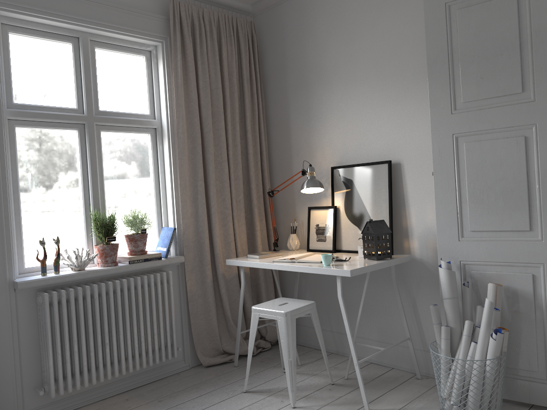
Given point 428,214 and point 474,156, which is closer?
point 474,156

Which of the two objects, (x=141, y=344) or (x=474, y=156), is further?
(x=141, y=344)

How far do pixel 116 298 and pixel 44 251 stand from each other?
51 cm

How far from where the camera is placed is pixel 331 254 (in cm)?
297

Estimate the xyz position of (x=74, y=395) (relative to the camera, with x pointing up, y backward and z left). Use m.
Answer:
(-1.17, -2.88, 1.21)

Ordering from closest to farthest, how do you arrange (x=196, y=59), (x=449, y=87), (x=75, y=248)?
(x=449, y=87) → (x=75, y=248) → (x=196, y=59)

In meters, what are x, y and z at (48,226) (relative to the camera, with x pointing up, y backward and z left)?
(-0.14, -2.93, 1.39)

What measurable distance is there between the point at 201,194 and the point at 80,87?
3.47ft

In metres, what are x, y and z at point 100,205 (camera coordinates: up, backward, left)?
(-0.01, -3.11, 1.14)

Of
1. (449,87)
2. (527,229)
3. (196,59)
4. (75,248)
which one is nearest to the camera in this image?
(527,229)

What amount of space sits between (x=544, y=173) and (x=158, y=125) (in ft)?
8.08

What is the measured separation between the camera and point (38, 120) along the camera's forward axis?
2863 millimetres

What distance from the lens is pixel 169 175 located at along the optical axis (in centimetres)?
340

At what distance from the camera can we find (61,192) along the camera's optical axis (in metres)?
2.99

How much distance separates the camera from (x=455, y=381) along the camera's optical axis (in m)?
2.42

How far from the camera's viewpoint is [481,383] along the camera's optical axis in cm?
230

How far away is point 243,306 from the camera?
11.9 feet

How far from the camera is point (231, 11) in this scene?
3846mm

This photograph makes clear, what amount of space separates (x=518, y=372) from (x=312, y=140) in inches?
79.9

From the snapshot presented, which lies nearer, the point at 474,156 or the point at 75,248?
the point at 474,156

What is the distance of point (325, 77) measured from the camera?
3.49 m

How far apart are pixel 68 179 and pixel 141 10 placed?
1.25 m

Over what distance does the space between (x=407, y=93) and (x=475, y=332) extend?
1.49m
